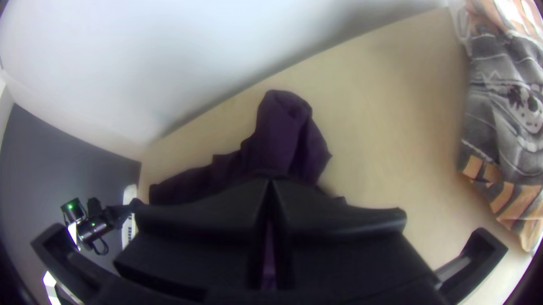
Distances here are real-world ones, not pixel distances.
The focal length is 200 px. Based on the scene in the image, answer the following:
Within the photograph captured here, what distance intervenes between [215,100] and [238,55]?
0.219 meters

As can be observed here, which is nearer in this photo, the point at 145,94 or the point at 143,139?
the point at 145,94

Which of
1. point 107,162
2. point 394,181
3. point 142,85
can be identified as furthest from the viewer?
point 107,162

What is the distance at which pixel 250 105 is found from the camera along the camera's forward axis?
358 mm

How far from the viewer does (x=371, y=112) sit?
214mm

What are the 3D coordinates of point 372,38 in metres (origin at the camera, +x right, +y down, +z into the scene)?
(0.153, -0.138, 0.244)

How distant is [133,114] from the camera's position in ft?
2.260

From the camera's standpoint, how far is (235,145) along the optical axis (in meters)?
0.345

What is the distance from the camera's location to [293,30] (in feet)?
1.297

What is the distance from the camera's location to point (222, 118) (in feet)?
1.320

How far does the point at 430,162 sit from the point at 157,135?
1.051 meters

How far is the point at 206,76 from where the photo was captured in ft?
1.711

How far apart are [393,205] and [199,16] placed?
0.465 m

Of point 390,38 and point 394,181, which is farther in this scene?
point 390,38

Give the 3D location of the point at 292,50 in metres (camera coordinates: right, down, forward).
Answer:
(0.051, -0.195, 0.450)

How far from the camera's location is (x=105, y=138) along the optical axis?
3.154 ft

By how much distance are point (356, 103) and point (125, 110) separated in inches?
33.76

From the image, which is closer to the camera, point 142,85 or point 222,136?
point 222,136

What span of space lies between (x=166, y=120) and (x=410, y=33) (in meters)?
0.854

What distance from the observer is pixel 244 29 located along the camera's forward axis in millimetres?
389

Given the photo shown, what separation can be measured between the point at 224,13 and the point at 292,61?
0.213m

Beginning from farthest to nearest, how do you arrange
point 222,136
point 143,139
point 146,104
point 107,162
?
point 107,162, point 143,139, point 146,104, point 222,136

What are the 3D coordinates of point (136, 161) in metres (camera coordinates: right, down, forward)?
(-1.228, 0.293, 1.435)
